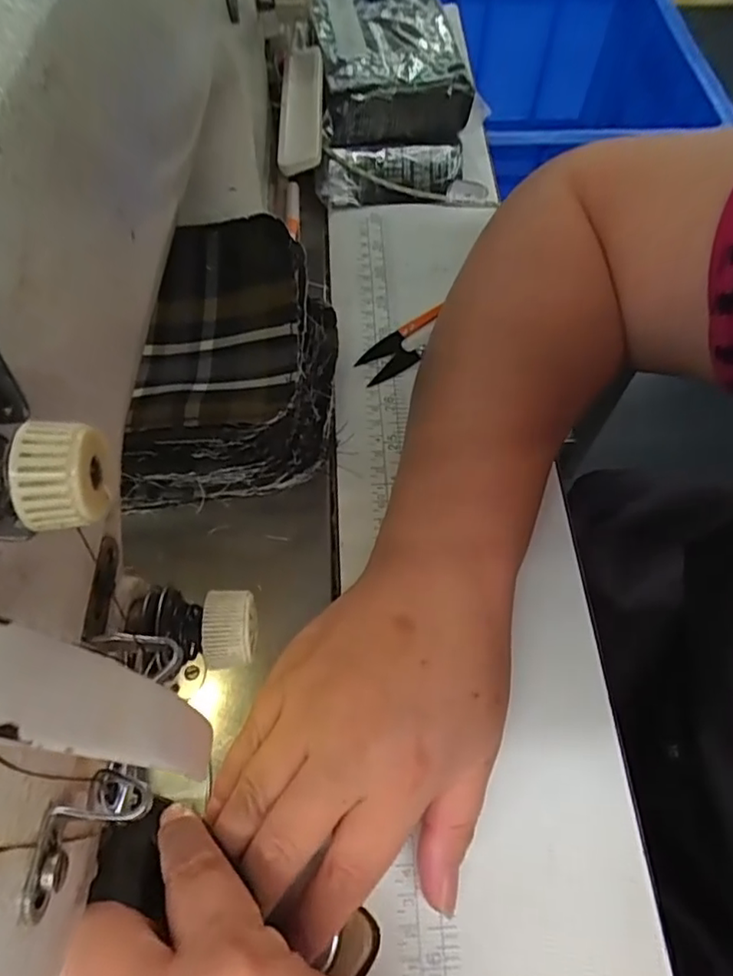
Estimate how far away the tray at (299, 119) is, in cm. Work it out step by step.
Edge pixels: (302, 48), (298, 174)
Actual size ≈ 7.4 cm
Apparent size = sqrt((302 - 298)^2 + (174 - 48)^2) = 126 px
Focal length ≈ 610 px
Depth = focal length * actual size / apparent size = 610 * 7.4 / 126 = 35.8 cm
